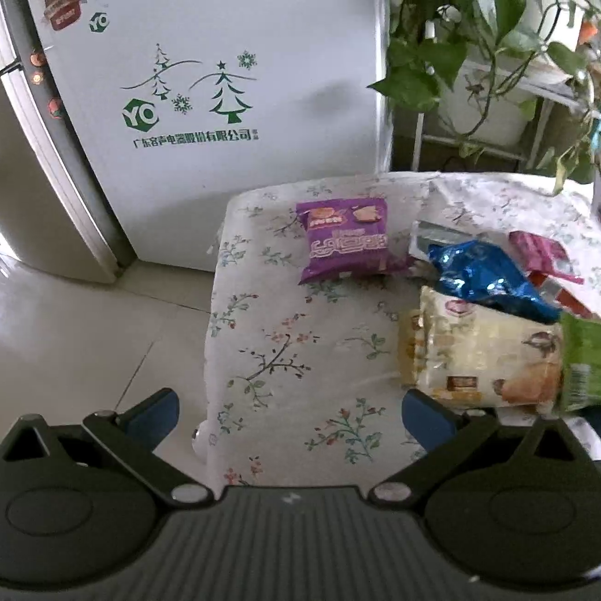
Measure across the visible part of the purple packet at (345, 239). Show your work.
Real size ~ 6.9 cm
Edges: (308, 242), (387, 236)
Size in the image = sqrt((387 - 308)**2 + (242 - 236)**2) = 79 px
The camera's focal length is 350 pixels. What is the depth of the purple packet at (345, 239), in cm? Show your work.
Depth = focal length * real size / size in the image = 350 * 6.9 / 79 = 30.6 cm
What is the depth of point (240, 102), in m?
0.373
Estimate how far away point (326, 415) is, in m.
0.229
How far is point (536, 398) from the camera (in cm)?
17.3
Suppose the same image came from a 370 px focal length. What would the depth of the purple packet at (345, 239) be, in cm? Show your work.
Depth = focal length * real size / size in the image = 370 * 6.9 / 79 = 32.3 cm
